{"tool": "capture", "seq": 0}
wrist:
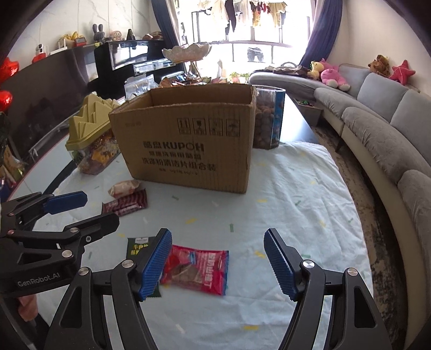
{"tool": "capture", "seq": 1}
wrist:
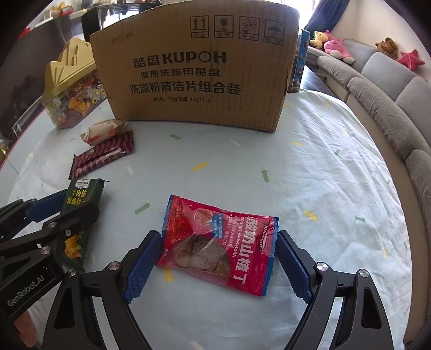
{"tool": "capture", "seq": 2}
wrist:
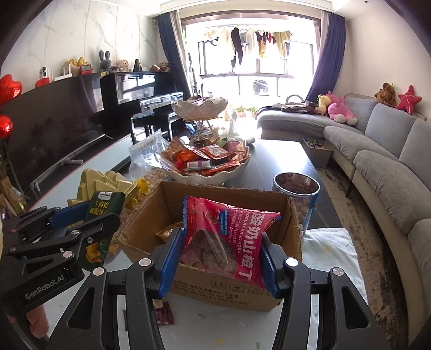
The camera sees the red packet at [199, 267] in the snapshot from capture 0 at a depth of 174 mm.
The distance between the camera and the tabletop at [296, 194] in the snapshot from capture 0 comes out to 268 mm.
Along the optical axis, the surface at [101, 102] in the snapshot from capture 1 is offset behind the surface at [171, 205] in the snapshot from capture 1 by 147 mm.
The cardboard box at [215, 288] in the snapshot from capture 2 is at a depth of 174 mm.
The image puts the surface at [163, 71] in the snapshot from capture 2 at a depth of 2063 mm.
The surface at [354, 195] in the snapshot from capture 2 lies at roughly 1022 mm from the camera.
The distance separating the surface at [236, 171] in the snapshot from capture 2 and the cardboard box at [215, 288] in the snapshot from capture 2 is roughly 306 mm.
